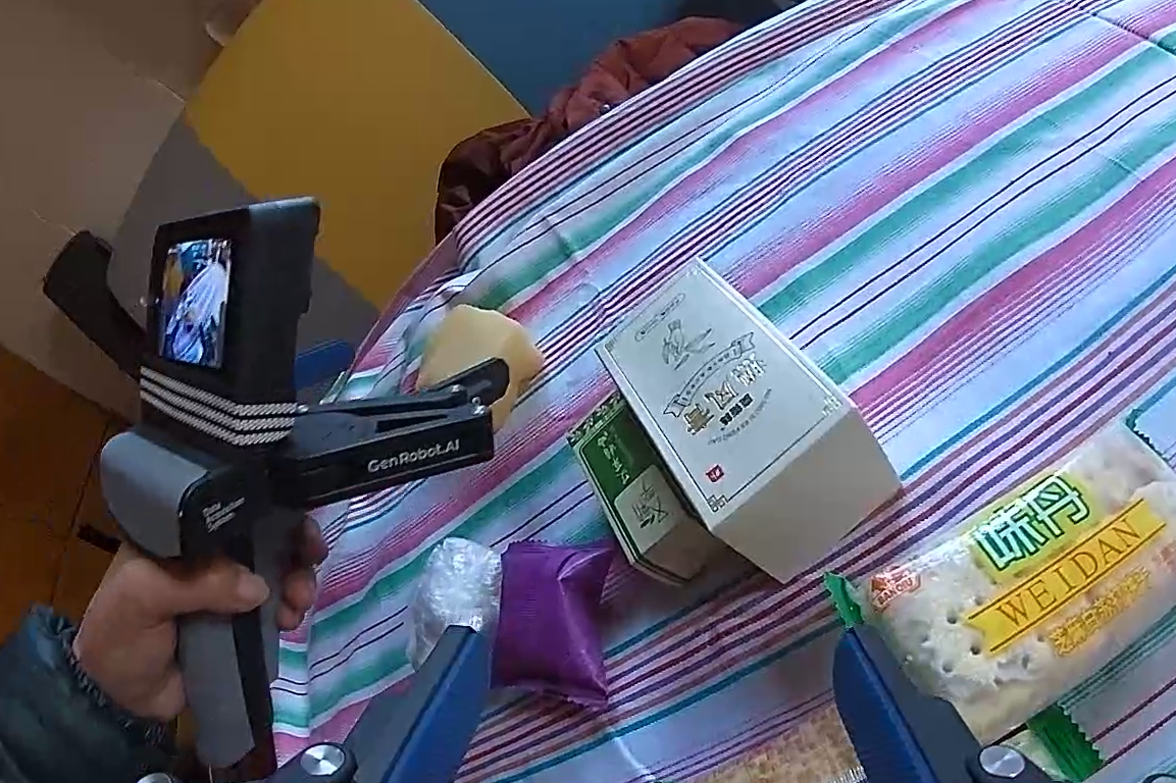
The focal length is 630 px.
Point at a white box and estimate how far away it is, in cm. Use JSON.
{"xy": [777, 463], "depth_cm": 16.4}
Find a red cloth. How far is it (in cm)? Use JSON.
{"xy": [635, 62], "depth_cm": 56.1}
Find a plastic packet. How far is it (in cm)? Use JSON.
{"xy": [1078, 560], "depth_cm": 12.3}
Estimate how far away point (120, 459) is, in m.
0.16
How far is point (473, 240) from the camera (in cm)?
38.9
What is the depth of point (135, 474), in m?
0.15
